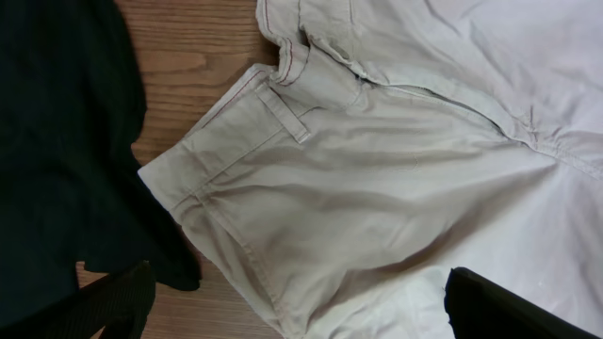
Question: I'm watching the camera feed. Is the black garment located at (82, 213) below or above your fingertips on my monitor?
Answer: above

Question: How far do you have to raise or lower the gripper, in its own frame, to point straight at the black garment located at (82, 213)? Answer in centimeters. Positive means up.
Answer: -7.6

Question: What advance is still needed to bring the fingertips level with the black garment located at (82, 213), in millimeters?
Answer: 147

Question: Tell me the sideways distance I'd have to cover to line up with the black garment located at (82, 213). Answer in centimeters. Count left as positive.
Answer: 19.0

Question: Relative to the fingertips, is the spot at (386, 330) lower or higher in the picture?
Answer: lower

